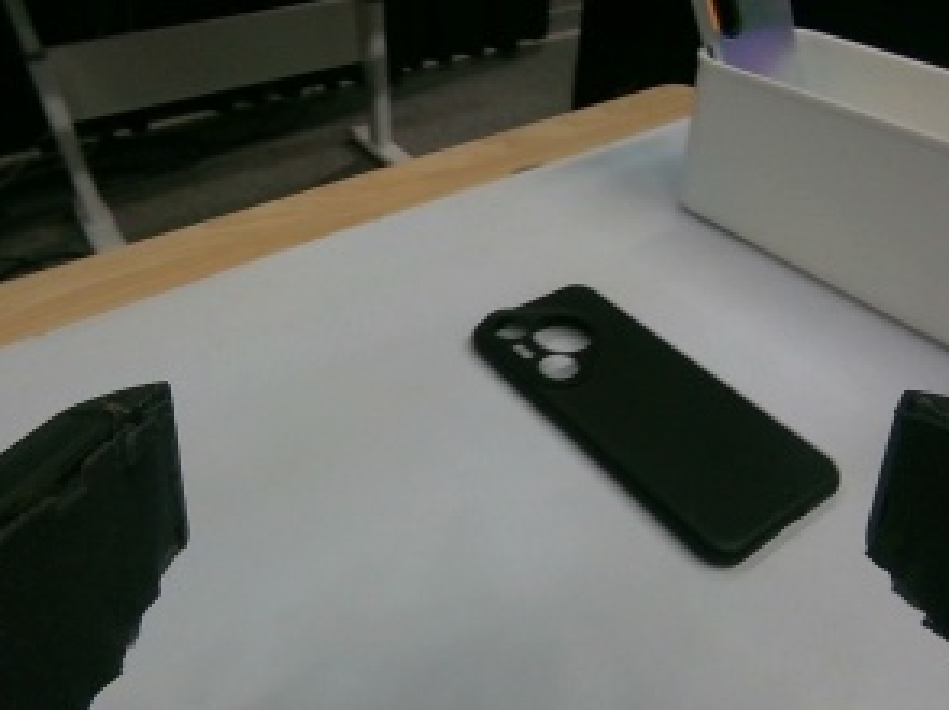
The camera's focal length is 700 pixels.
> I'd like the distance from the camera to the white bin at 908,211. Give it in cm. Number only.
33.3
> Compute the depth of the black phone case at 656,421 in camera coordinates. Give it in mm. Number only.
299
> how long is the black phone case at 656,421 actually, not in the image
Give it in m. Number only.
0.155
